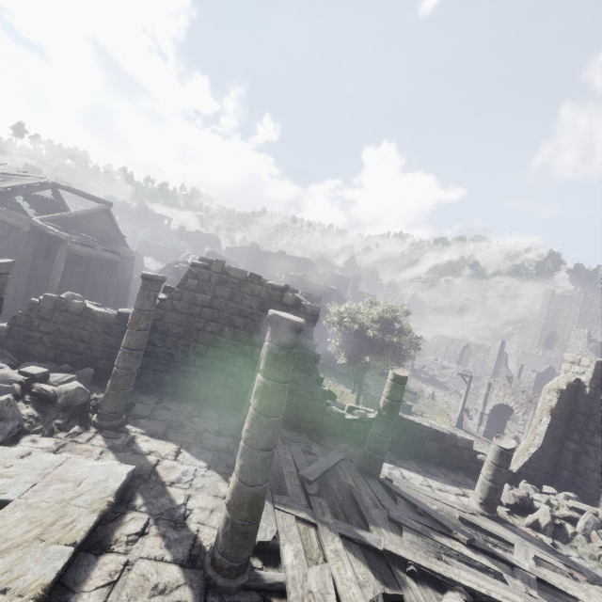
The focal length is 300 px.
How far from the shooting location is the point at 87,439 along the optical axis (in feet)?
22.3

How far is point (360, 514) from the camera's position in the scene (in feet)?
21.6

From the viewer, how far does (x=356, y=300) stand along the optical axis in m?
51.4

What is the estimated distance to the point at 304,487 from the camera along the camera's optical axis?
6855 millimetres

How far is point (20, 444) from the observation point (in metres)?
6.11

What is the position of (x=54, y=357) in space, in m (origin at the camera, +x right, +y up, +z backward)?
(-8.02, -1.85, -9.77)

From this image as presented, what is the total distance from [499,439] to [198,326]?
10003 millimetres

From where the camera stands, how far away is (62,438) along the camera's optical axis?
260 inches

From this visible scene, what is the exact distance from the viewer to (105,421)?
7.40m

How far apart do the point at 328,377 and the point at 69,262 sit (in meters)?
23.3

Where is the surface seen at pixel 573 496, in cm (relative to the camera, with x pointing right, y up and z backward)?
(938, -672, -1037)

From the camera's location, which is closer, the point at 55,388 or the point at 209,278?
the point at 55,388

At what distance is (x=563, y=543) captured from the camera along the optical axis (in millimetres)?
8320

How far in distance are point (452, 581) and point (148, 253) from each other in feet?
194

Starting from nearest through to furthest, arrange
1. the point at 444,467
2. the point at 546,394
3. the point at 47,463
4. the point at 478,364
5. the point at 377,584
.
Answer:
1. the point at 377,584
2. the point at 47,463
3. the point at 444,467
4. the point at 546,394
5. the point at 478,364

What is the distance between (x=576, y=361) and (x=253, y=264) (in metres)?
46.0

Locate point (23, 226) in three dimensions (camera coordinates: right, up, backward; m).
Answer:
(-15.35, 4.13, -16.62)

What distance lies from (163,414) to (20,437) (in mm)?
3154

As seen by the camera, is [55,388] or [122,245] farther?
[122,245]

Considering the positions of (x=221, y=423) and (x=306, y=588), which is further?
(x=221, y=423)

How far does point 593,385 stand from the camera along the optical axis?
11438 millimetres

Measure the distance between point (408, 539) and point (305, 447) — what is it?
13.1 feet

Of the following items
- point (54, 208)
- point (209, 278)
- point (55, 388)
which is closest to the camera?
point (55, 388)
